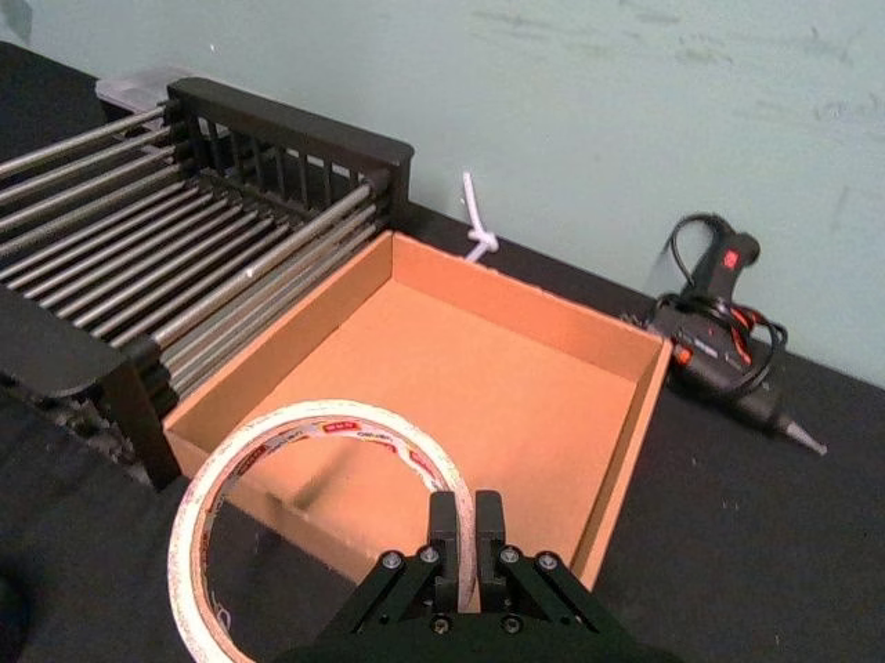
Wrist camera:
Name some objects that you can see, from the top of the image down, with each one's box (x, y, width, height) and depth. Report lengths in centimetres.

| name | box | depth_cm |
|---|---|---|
| black metal dish rack | [0, 79, 413, 409] | 38.5 |
| white plastic stick | [463, 171, 35, 91] | 43.4 |
| brown cardboard box | [166, 233, 503, 354] | 33.2 |

